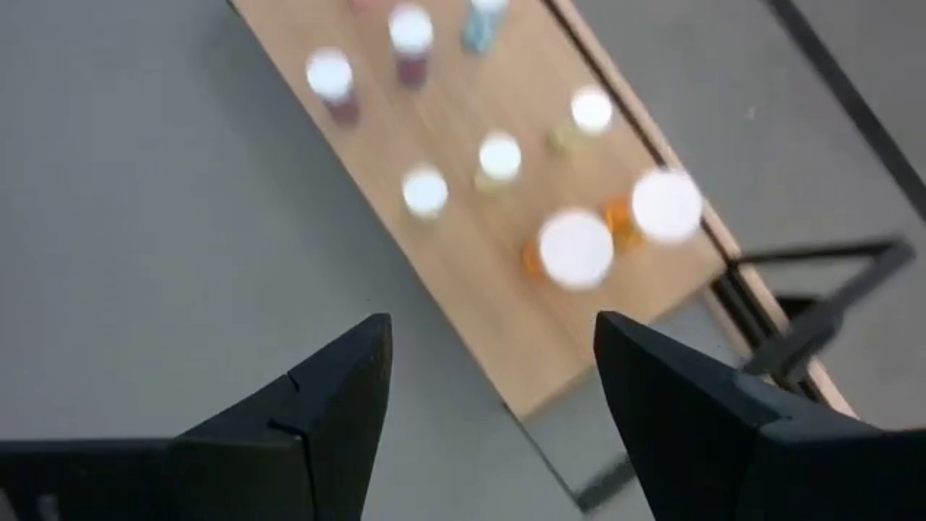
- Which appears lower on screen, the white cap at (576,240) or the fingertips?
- The fingertips
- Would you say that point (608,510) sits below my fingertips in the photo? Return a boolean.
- True
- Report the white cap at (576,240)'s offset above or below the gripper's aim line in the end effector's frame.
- 3.2 centimeters down
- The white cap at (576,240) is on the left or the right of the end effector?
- Right
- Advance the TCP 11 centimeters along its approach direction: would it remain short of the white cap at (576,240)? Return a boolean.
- True
